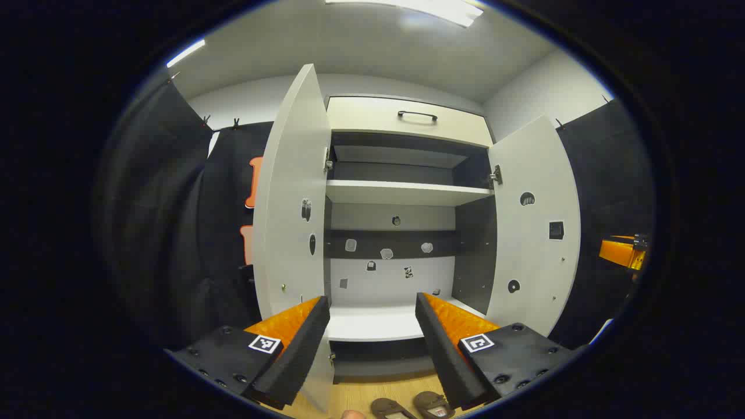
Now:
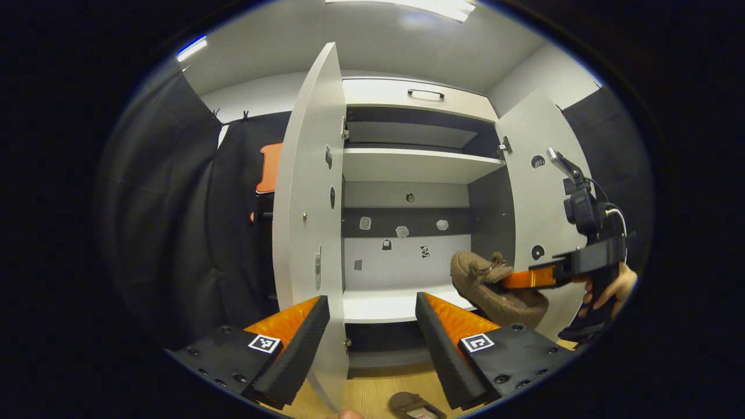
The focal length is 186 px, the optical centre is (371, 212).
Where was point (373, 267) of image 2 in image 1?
[358, 286]
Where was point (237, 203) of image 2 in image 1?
[228, 215]
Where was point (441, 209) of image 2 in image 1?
[427, 232]
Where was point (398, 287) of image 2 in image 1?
[382, 305]
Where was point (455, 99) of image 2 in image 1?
[448, 122]
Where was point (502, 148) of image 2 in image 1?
[492, 177]
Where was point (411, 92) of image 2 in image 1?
[401, 114]
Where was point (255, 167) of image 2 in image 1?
[245, 180]
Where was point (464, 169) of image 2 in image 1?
[451, 195]
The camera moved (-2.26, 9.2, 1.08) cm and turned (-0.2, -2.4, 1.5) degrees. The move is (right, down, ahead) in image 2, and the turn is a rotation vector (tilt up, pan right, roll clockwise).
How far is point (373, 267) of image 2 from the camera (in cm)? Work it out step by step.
Same point in image 1: (358, 286)
Lens distortion: too large to triangulate
Depth by eye ≈ 66.6 cm
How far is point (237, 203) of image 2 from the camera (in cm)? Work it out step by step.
Same point in image 1: (228, 215)
Lens distortion: too large to triangulate
Depth by eye ≈ 76.7 cm
